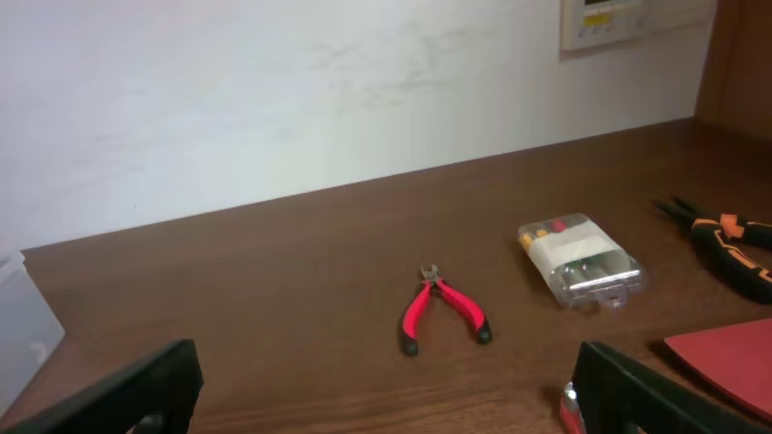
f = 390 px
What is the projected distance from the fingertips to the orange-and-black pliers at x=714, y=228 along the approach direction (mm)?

around 248 millimeters

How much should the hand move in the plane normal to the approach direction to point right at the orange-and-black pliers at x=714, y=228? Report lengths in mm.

302 millimeters right / 87 millimeters down

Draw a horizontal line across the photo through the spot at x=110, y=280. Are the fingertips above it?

no

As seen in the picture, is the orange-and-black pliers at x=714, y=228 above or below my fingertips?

above

